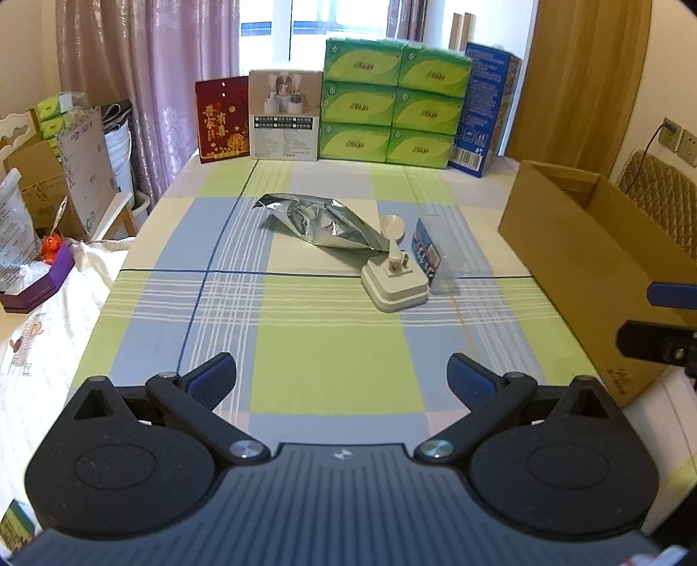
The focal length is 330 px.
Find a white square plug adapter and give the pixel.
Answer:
[394,283]

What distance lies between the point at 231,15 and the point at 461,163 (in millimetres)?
1212

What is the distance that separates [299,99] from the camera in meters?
0.515

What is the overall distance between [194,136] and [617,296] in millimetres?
1675

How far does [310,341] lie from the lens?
309mm

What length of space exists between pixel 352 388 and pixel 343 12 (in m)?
1.760

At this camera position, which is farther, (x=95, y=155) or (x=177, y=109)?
(x=177, y=109)

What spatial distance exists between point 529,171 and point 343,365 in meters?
0.357

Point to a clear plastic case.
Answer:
[436,255]

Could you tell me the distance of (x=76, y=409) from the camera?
2.42 inches

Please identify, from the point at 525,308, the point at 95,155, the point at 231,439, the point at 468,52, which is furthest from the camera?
the point at 95,155

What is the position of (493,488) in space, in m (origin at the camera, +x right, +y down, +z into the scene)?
(0.027, 0.038, 0.045)

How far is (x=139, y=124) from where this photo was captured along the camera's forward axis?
120.8 cm

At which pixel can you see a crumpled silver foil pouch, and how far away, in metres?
(318,222), 0.391 metres

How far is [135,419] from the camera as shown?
0.204ft

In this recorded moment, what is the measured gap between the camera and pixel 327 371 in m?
0.284

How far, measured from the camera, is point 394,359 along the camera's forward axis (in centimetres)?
29.9

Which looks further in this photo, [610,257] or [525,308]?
[525,308]

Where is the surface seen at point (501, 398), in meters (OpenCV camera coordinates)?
(0.044, 0.034, 0.078)

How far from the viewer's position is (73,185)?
75.2cm

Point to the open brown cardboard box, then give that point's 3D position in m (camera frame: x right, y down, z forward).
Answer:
[580,244], at (0.282, -0.039, 0.310)
